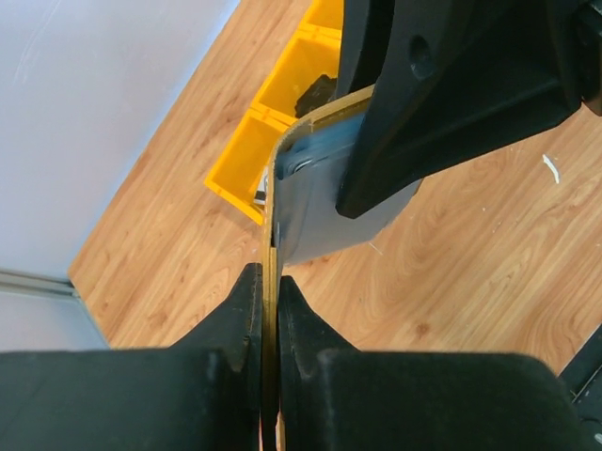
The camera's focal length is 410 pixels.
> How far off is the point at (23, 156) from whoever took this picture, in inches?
roughly 24.4 inches
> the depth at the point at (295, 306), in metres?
roughly 0.108 metres
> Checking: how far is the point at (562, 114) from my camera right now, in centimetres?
roughly 12.3 centimetres
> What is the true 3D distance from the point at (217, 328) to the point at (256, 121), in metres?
roughly 0.472 metres
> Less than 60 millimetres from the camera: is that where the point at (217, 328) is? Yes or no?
no
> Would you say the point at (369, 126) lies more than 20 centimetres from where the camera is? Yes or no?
no
